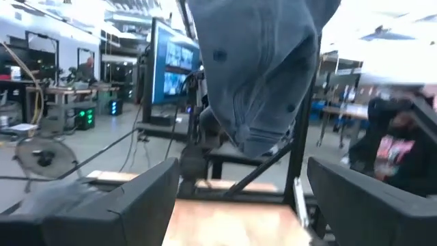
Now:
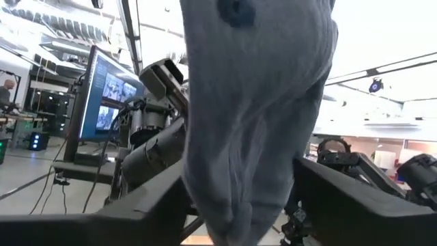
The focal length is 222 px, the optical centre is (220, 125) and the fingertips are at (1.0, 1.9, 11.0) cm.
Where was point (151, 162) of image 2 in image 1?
[215, 118]
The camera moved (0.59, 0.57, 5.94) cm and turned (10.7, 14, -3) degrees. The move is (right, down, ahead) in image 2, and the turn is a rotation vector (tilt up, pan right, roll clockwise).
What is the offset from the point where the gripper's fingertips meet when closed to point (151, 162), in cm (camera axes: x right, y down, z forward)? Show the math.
Match in image 1: (215, 118)
Lens distortion: small
Without the rotation = (215, 118) rotated by (-10.7, -14, 3) degrees = (158, 159)
Disparity in x = 158 - 151 = 7 px, too small to triangulate
Estimated depth ≈ 25.5 cm
Right of the camera = (x - centre x) × depth / focal length = (151 - 220) × 25.5 / 222 = -7.9 cm
Down from the camera = (y - centre y) × depth / focal length = (162 - 125) × 25.5 / 222 = 4.2 cm
Offset = (right, down, depth) - fingertips = (-7.9, 4.2, 25.5) - (1.0, 1.9, 11.0) = (-8.9, 2.3, 14.5) cm
Between the fingers? no
